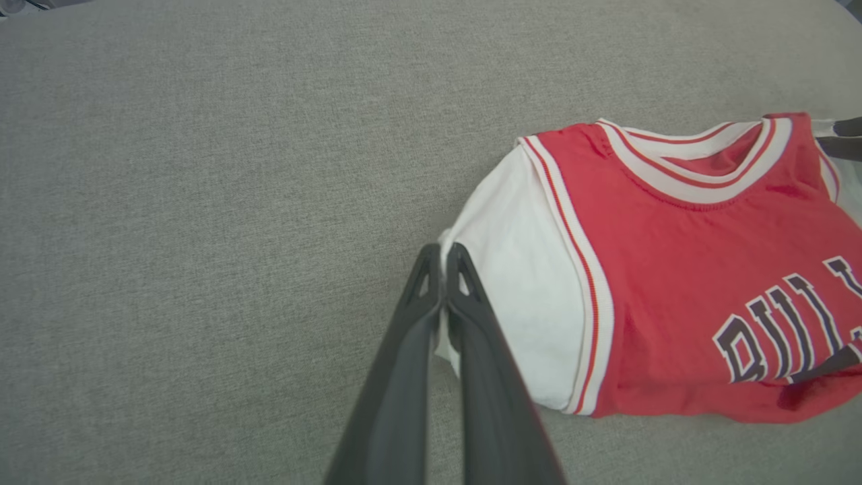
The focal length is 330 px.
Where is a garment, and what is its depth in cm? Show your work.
Pixel: (677, 243)
Endpoints: (647, 132), (657, 413)
Span in pixels = √((657 - 647)² + (413 - 132)²) = 281 px
Physical span ≈ 18.7 cm
Distance = focal length · physical span / span in pixels = 330 · 18.7 / 281 = 22.0 cm
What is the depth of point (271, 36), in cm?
22.8
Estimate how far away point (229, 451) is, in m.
0.154
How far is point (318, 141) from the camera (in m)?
0.204
